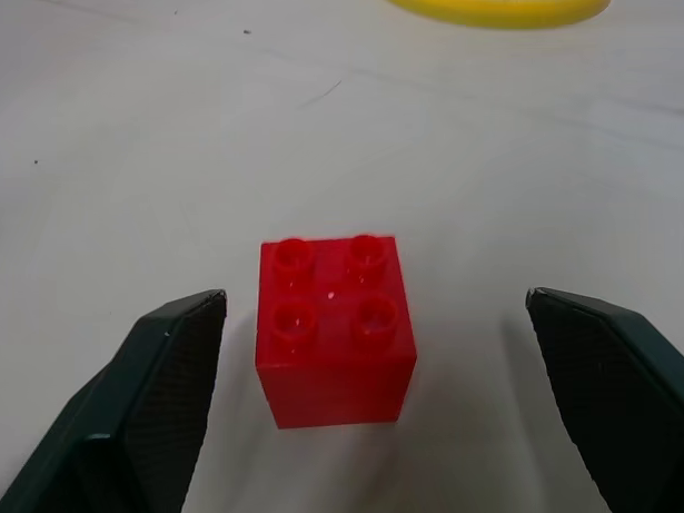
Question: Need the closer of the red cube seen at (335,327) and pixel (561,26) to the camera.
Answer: red cube seen at (335,327)

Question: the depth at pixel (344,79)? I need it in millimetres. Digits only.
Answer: 195

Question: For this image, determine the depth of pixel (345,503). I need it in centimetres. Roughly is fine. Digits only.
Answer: 9

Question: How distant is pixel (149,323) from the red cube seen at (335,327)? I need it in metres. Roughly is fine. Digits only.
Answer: 0.03

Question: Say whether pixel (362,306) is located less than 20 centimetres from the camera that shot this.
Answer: Yes.

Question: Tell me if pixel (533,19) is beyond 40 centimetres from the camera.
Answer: No.

